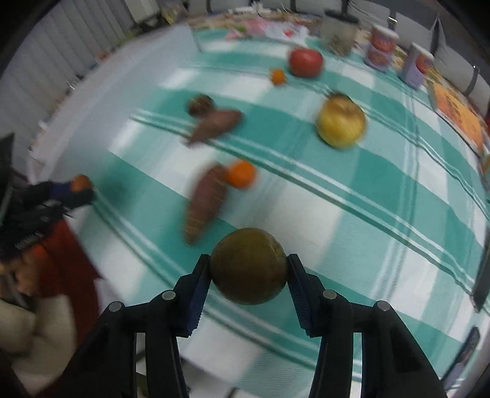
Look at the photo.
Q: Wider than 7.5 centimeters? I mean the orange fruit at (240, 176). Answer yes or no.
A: No
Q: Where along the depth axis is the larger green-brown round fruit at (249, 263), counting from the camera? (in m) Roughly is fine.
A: 0.09 meters
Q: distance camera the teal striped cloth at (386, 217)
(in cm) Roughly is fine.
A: 18 centimeters
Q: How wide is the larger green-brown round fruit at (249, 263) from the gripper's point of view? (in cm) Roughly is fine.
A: 4 centimeters
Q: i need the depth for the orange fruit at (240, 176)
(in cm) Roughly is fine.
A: 20 centimeters
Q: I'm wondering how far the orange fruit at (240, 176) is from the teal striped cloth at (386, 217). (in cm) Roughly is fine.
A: 18 centimeters
